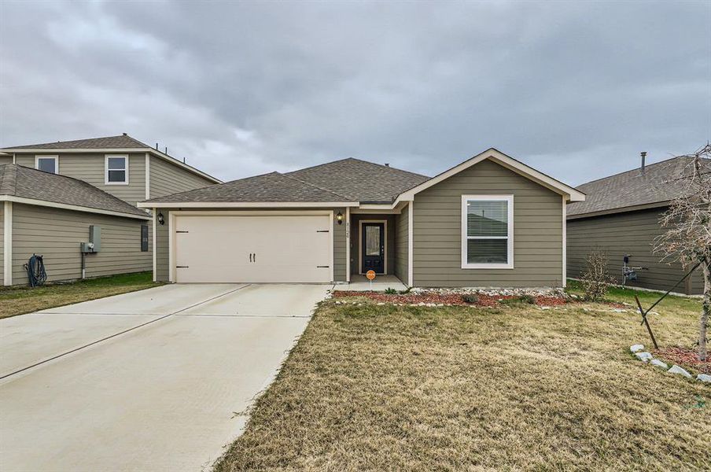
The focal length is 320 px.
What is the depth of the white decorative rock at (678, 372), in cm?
317.6
